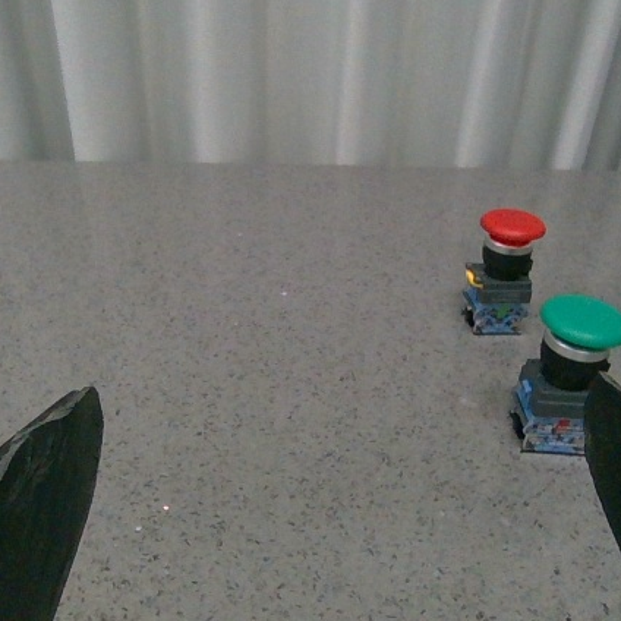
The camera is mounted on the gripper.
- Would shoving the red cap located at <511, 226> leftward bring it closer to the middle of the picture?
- yes
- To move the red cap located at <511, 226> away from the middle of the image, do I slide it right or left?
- right
